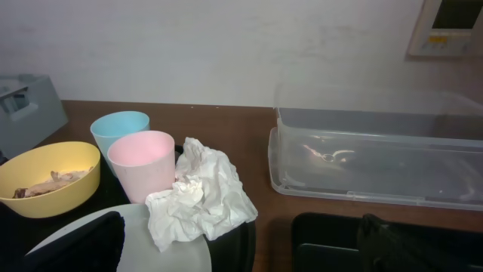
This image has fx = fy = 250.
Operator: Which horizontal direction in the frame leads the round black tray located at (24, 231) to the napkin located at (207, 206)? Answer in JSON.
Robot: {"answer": "right"}
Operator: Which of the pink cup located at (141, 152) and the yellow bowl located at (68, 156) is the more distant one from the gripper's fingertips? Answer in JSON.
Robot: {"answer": "yellow bowl"}
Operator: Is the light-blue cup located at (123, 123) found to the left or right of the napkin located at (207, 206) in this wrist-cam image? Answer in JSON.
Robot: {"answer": "left"}
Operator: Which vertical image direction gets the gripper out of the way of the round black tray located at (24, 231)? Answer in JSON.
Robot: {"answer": "up"}
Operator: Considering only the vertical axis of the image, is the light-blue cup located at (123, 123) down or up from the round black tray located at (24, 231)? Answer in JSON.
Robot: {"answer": "up"}
